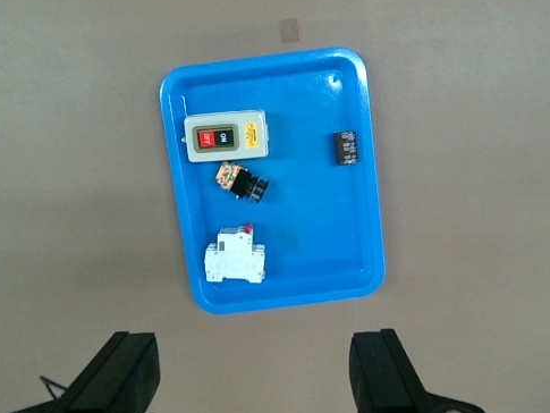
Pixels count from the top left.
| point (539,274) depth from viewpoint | 627 mm |
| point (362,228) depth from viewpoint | 608 mm |
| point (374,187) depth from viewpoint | 576 mm |
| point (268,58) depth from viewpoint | 549 mm |
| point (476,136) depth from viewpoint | 587 mm |
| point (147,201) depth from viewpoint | 608 mm |
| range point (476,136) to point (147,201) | 458 mm |
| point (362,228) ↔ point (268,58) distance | 260 mm |
